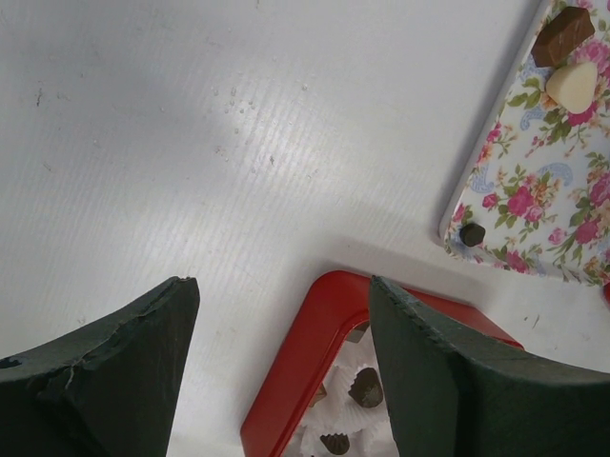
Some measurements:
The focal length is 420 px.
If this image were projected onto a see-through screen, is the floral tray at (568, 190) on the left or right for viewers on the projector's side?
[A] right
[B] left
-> [A] right
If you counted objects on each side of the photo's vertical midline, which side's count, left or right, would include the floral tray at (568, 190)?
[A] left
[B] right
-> [B] right
